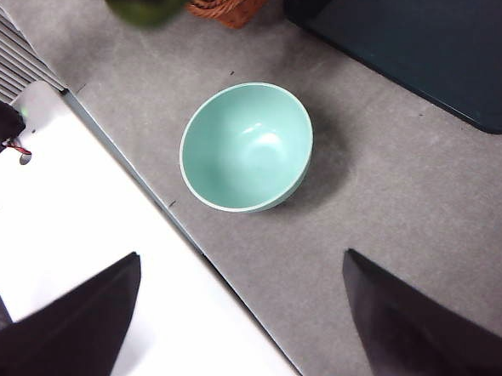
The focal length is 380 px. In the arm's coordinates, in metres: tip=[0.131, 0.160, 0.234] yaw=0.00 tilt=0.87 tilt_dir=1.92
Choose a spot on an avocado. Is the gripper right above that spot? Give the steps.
Avocado: pixel (151, 0)
Going straight down, the gripper lands at: (340, 314)
Error right in the picture ≈ -0.056 m
Error up in the picture ≈ 0.144 m
Picture right, in the arm's axes = (cos(yaw), sin(yaw)) = (cos(0.00), sin(0.00)) = (1.000, 0.000)
Picture up, in the arm's axes = (-sin(yaw), cos(yaw)) = (0.000, 1.000)
Move = error right × picture right + error up × picture up = -0.056 × (1.000, 0.000) + 0.144 × (0.000, 1.000) = (-0.056, 0.144) m
Goal = tip + move = (0.131, 0.160) + (-0.056, 0.144) = (0.075, 0.304) m
Length of the move = √((-0.056)² + 0.144²) = 0.155 m
Lined up (within 0.02 m)? 0.155 ≥ 0.02, so no
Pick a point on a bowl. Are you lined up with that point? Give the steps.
Bowl: pixel (247, 147)
Going straight down, the gripper lands at: (340, 314)
Error right in the picture ≈ -0.073 m
Error up in the picture ≈ 0.154 m
Picture right, in the arm's axes = (cos(yaw), sin(yaw)) = (cos(0.00), sin(0.00)) = (1.000, 0.000)
Picture up, in the arm's axes = (-sin(yaw), cos(yaw)) = (0.000, 1.000)
Move = error right × picture right + error up × picture up = -0.073 × (1.000, 0.000) + 0.154 × (0.000, 1.000) = (-0.073, 0.154) m
Goal = tip + move = (0.131, 0.160) + (-0.073, 0.154) = (0.058, 0.314) m
Length of the move = √((-0.073)² + 0.154²) = 0.170 m
Lined up (within 0.02 m)? 0.170 ≥ 0.02, so no
